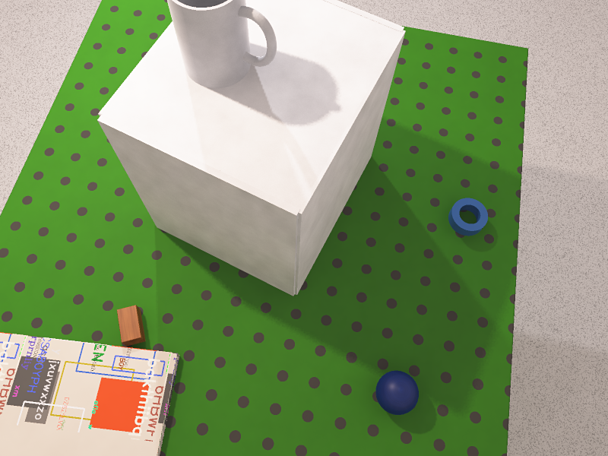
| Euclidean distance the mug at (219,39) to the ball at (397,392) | 46.1 cm |
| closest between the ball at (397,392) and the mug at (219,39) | the mug |
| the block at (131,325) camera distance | 73.4 cm |
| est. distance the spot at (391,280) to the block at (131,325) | 37.0 cm |
